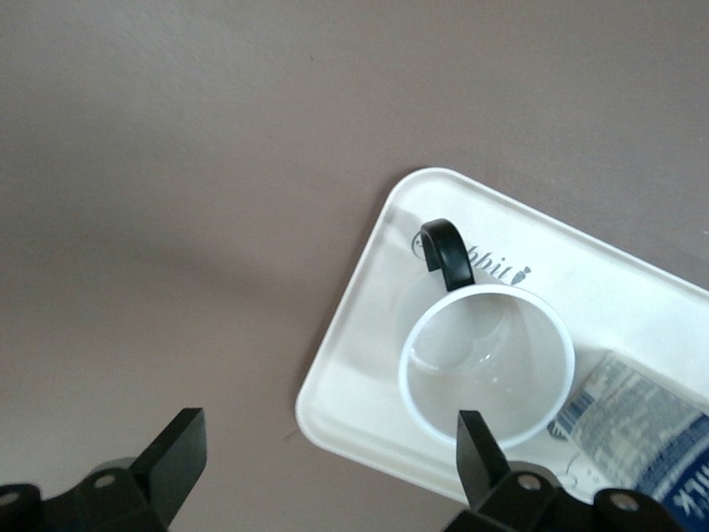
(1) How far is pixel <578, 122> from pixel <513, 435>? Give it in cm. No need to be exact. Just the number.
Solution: 21
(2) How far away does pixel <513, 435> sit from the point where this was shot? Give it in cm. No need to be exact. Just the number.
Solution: 24
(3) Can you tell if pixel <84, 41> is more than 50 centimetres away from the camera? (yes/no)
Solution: No
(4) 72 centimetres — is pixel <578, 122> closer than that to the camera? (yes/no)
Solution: Yes
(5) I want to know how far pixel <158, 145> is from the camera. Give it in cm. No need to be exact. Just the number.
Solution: 29
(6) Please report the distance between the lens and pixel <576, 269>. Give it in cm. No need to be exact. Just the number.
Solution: 31
